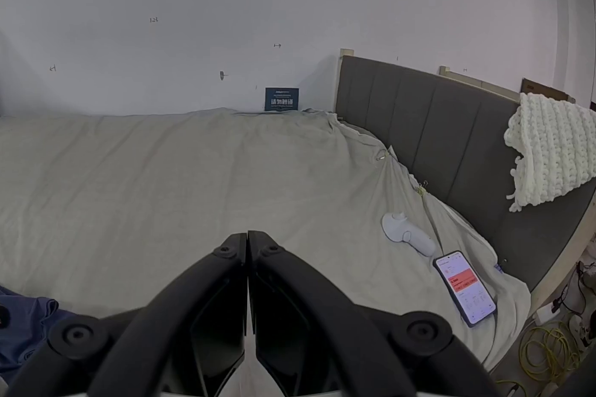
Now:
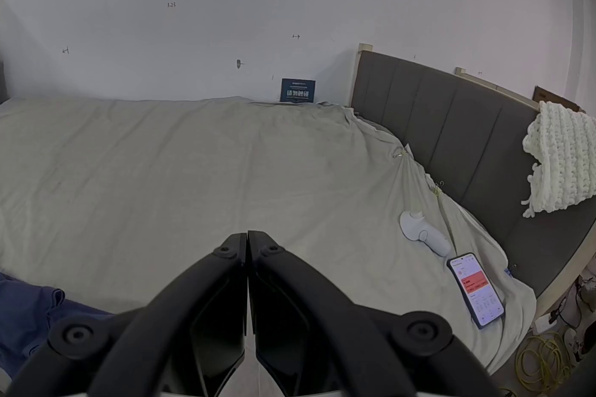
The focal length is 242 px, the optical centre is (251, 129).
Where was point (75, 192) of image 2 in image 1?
[64, 208]
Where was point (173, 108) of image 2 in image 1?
[159, 122]
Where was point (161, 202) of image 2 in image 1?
[145, 214]
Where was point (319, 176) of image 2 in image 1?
[300, 182]
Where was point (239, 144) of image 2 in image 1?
[222, 155]
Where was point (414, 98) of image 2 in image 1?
[394, 100]
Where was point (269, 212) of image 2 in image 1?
[250, 221]
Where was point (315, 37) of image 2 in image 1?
[296, 45]
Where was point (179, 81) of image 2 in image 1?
[165, 94]
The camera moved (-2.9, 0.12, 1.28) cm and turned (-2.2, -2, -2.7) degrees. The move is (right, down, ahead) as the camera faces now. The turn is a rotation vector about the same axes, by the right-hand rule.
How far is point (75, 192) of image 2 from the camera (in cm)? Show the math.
In image 1: (64, 208)
Lens distortion: too large to triangulate
Depth by eye ≈ 44.6 cm
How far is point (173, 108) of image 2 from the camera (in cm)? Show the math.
In image 1: (159, 122)
Lens distortion: small
Corrected for the turn = (159, 122) rotated by (2.2, 2, 2.7) degrees = (169, 109)
Shift in x = 169 - 173 = -4 px, too small to triangulate
Depth by eye ≈ 99.5 cm
